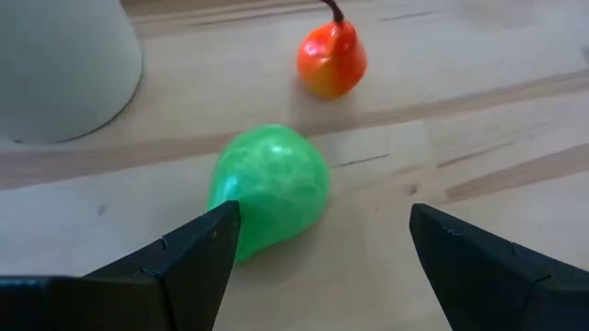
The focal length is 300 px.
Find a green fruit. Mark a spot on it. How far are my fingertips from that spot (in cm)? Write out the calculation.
Where the fingertips would meet: pixel (324, 220), depth: about 11.0 cm
Green fruit: pixel (271, 176), depth: about 11.3 cm
Ahead = object depth - fingertip depth = 11.3 - 11.0 = 0.3 cm
Right of the fingertips: about -2.0 cm
Down from the fingertips: about -1.6 cm
Distance = sqrt(ahead^2 + right^2 + down^2) = sqrt(0.3^2 + (-2.0)^2 + (-1.6)^2) = 2.6 cm
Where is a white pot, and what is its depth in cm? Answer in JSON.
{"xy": [70, 50], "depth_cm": 9.0}
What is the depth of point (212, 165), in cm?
13.0
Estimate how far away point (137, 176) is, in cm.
12.5
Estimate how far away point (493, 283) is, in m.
0.067
